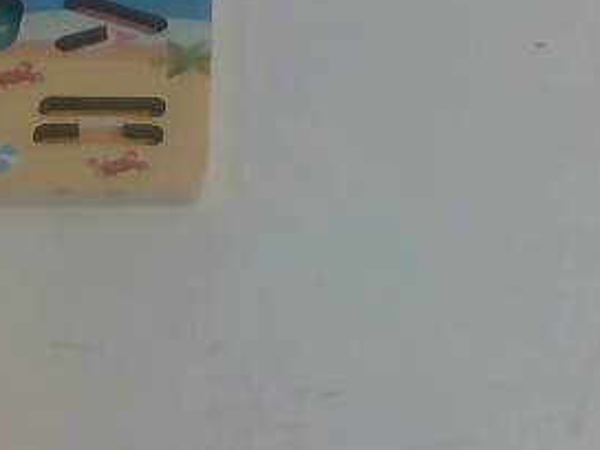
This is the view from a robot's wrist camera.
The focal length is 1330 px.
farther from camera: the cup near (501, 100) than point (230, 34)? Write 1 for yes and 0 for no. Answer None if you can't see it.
None

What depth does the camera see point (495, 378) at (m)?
0.322 m or so.

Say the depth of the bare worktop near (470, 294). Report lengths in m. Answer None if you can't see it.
0.345 m from the camera.

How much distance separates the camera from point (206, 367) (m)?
That's 0.325 m.

